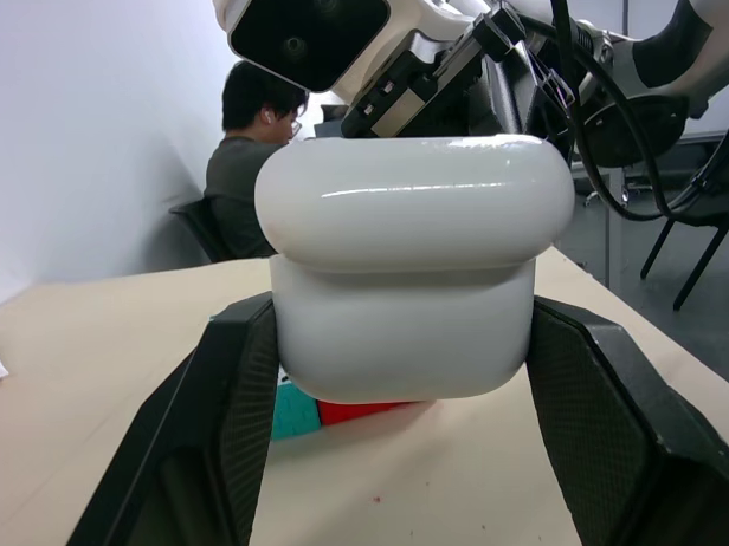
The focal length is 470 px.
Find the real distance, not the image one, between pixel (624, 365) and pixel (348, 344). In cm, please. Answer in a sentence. The distance of pixel (624, 365) from pixel (348, 344) is about 4.5 cm.
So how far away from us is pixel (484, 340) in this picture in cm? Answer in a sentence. From the viewpoint of this photo, pixel (484, 340) is 8.5 cm away.
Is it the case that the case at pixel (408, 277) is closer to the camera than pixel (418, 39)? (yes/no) Yes.
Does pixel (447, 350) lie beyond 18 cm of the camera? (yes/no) No.
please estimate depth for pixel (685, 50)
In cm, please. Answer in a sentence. In this image, the depth of pixel (685, 50) is roughly 27.0 cm.
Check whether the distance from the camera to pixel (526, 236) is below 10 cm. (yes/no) Yes.
